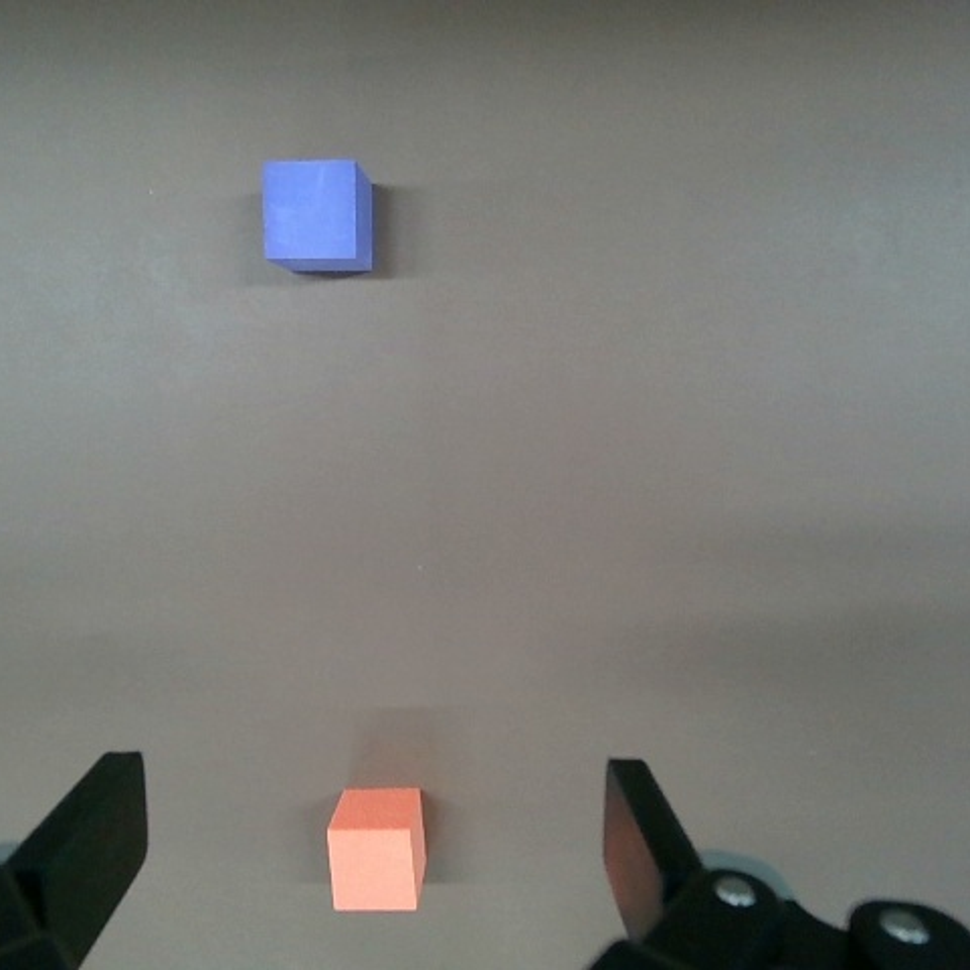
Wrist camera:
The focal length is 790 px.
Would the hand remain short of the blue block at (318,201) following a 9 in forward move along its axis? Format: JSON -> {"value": true}
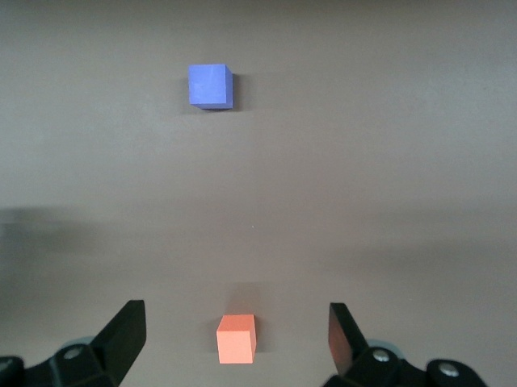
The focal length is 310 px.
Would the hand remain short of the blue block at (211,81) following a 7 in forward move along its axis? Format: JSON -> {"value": true}
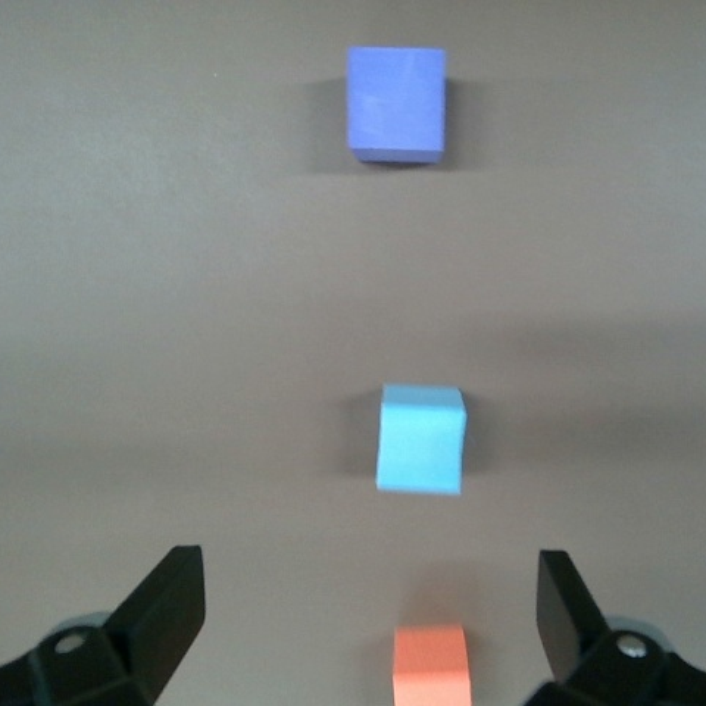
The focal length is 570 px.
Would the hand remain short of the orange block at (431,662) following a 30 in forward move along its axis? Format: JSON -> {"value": false}
